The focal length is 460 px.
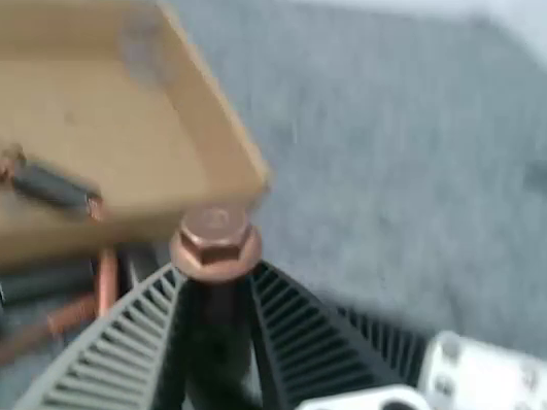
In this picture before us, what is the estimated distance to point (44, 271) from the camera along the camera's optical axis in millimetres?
193

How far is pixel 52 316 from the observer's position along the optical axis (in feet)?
0.61

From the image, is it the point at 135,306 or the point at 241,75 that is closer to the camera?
the point at 135,306

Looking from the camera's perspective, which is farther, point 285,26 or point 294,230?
point 285,26

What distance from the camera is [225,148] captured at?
260 millimetres

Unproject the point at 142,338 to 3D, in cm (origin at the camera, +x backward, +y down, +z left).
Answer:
(-9.2, 2.7, 2.6)

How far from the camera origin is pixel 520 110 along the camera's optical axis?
0.47 m

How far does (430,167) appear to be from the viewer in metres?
0.37

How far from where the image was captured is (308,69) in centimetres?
40.2

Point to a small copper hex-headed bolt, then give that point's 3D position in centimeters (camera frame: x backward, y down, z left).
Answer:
(215,238), at (-10.8, 0.8, 1.4)

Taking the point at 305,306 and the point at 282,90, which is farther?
the point at 282,90

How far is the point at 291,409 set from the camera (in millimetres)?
78

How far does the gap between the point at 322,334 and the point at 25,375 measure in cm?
13.3

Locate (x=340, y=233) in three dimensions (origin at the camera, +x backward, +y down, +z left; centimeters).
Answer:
(-29.5, 1.8, -4.2)

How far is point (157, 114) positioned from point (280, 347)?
0.23 m

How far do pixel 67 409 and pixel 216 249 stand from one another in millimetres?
45

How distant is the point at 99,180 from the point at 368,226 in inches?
6.65

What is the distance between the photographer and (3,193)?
220mm
